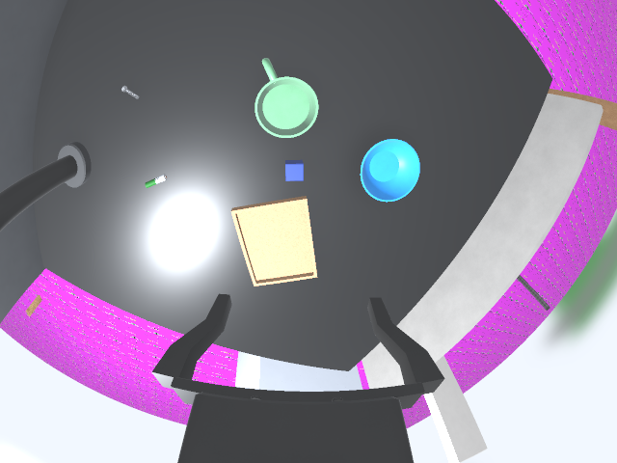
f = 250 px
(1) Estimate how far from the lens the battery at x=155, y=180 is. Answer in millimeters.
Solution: 368 millimeters
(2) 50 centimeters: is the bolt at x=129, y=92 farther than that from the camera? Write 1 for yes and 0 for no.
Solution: 0
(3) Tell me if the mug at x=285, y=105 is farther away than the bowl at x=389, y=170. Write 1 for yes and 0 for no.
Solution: 0
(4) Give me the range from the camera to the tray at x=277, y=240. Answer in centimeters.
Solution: 45.6 centimeters
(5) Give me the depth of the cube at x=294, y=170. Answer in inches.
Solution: 14.6 inches
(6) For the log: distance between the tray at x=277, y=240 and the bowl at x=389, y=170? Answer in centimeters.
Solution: 23.7 centimeters
